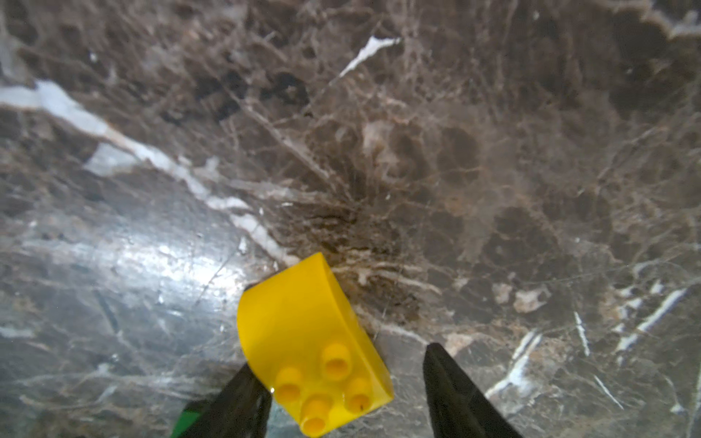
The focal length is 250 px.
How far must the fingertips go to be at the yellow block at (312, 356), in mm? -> 28mm
